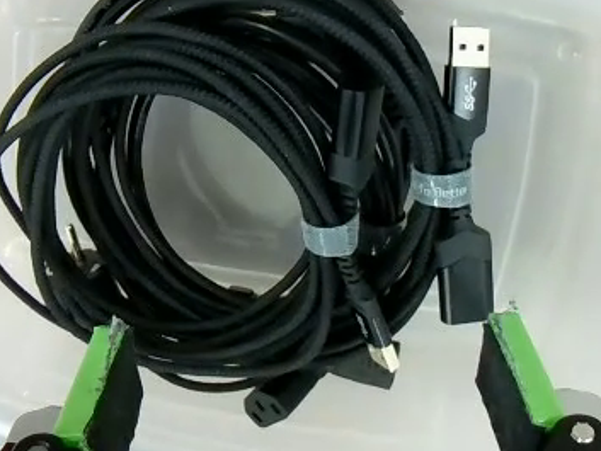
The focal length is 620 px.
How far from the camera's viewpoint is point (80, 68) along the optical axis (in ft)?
0.662

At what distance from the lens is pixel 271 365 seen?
0.232 metres

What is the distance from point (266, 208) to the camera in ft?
0.912

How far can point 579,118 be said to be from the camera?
0.249m

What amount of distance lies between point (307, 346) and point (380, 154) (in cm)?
7.5

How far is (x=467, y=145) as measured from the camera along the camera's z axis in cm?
19.3

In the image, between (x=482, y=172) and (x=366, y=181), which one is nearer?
(x=366, y=181)

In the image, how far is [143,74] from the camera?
7.75 inches

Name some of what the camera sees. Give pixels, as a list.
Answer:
- cables (225,186)

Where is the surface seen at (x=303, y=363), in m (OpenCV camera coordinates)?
(0.001, 0.052, 0.229)

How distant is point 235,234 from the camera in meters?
0.285

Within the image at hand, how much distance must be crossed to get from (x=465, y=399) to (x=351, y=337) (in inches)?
4.64

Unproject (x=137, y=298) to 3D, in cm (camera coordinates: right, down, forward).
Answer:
(-6.8, 3.1, 25.1)

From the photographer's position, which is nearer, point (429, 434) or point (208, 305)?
point (208, 305)

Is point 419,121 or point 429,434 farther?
point 429,434

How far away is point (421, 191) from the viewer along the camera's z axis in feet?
0.634

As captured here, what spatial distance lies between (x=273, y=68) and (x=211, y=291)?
4.08 inches

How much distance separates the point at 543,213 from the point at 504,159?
3.4 cm
